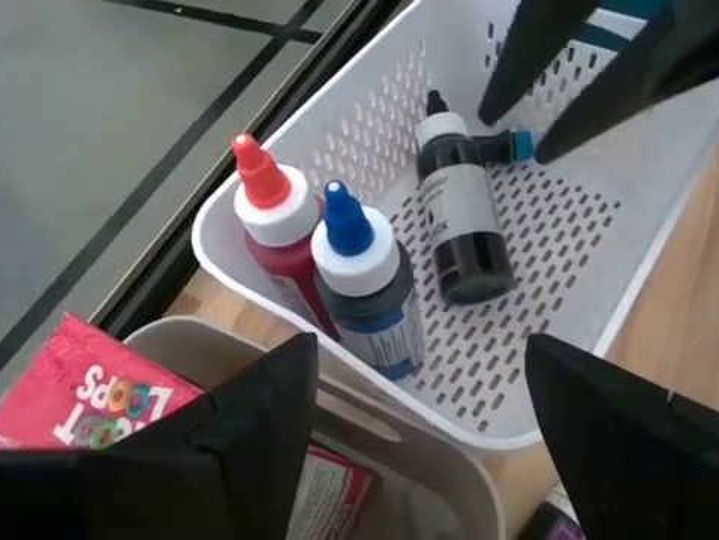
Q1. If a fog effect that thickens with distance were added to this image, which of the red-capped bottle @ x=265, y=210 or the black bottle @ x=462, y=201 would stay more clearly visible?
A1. the red-capped bottle

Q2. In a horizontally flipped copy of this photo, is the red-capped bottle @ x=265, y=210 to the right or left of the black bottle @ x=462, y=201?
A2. right

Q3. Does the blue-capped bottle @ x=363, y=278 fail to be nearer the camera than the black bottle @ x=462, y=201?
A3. no

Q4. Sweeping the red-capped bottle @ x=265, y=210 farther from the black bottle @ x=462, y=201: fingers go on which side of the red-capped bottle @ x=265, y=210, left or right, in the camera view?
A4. right

